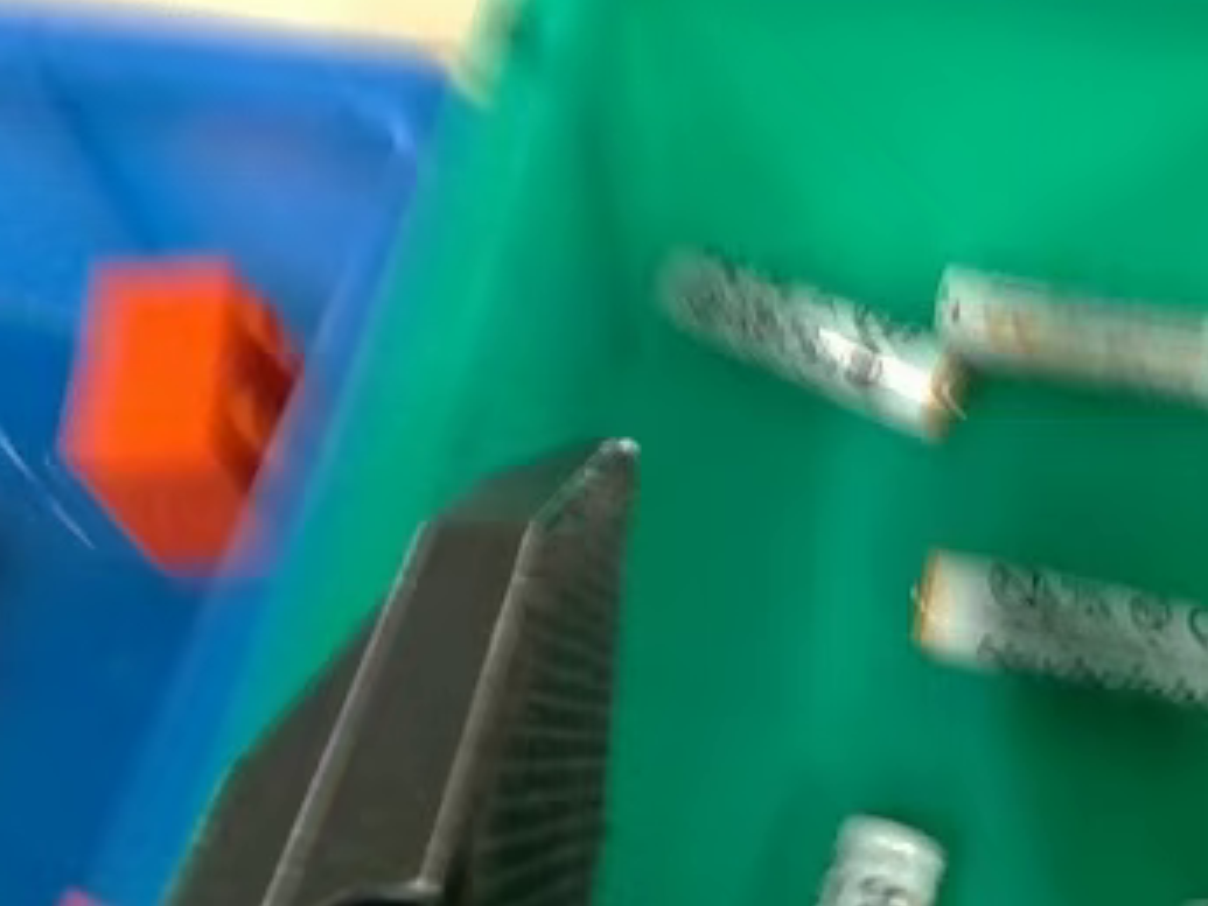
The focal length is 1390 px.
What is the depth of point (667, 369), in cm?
21.9
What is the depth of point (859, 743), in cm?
18.9
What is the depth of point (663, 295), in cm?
22.1
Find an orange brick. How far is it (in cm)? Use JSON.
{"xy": [180, 390], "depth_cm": 18.1}
